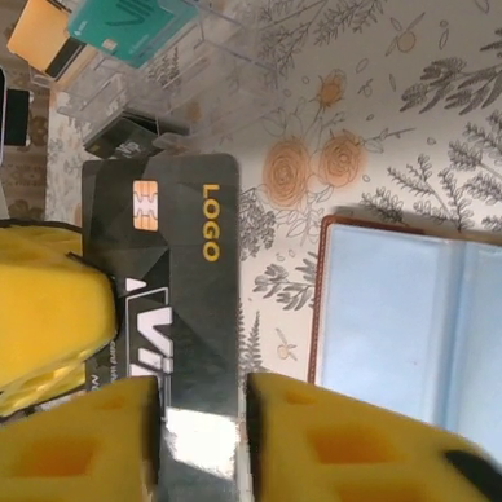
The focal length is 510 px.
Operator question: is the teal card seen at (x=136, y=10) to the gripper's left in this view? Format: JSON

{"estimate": true}

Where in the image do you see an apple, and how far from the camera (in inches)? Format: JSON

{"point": null, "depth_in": null}

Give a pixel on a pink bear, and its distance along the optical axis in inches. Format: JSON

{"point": null, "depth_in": null}

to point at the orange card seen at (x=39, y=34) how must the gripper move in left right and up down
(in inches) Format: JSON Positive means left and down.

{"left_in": 4.6, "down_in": -1.1}

